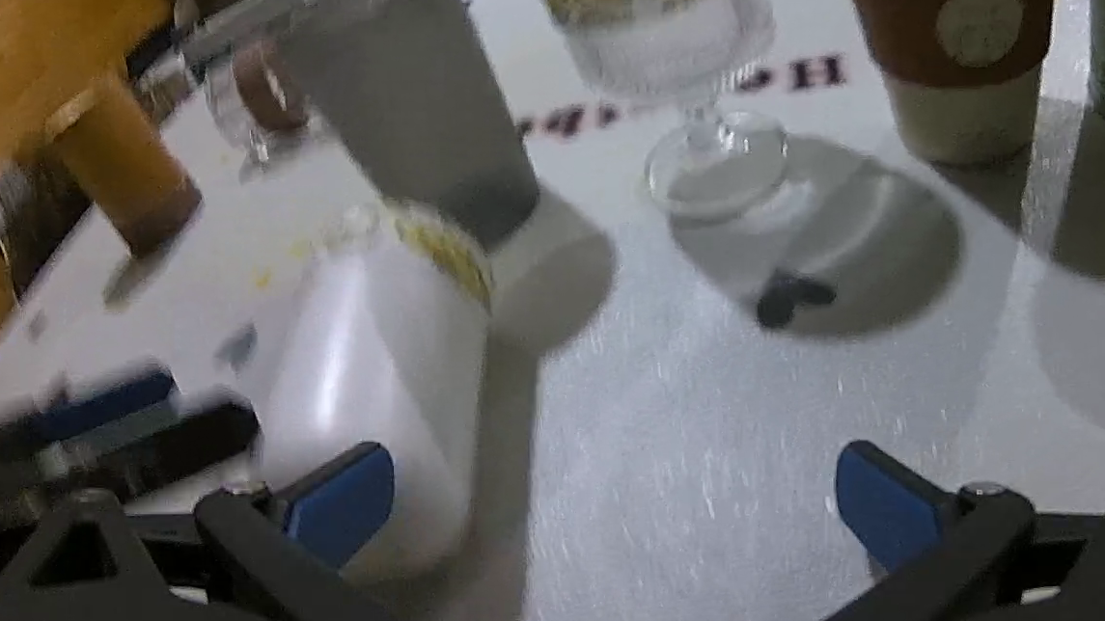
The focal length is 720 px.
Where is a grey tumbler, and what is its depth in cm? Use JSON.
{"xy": [388, 56], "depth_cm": 22.7}
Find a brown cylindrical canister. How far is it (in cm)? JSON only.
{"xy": [103, 134], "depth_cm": 38.5}
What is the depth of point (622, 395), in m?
0.212
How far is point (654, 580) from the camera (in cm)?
16.5
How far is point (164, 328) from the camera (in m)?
0.353
